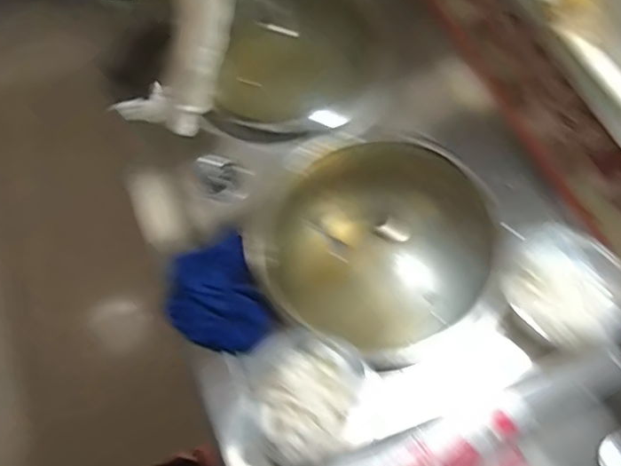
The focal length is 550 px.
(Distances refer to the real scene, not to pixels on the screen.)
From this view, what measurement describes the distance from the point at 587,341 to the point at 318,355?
31.4 centimetres

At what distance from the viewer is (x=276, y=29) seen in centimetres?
80.0

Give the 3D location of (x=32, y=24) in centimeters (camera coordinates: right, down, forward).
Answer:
(-81.6, -61.1, 163.4)

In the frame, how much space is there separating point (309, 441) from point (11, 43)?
161.0 centimetres

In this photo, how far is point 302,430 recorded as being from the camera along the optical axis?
1.827 feet

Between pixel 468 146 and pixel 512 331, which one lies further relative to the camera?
pixel 468 146

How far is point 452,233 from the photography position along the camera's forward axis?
75.6 centimetres

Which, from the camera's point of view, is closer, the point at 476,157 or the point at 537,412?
the point at 537,412

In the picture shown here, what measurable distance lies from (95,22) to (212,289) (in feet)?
4.324

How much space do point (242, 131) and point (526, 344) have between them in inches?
19.06

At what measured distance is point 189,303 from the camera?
0.656 metres

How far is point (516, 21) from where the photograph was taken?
72.0cm

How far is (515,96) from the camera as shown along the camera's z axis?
2.474ft

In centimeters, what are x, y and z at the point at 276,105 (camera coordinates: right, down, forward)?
(-5.4, -20.3, 88.1)

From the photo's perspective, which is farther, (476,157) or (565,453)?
(476,157)

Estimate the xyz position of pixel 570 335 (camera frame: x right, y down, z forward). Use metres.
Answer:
(0.304, 0.121, 0.637)

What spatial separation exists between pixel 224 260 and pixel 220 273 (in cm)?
1.9

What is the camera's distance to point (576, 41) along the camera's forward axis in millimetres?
661

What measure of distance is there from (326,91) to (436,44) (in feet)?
0.610

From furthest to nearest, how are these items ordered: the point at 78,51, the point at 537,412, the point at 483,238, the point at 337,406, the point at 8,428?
the point at 78,51 → the point at 8,428 → the point at 483,238 → the point at 537,412 → the point at 337,406

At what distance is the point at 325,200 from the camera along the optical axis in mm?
777

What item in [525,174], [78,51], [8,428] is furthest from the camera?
[78,51]

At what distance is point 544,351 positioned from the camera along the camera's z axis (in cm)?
65.2
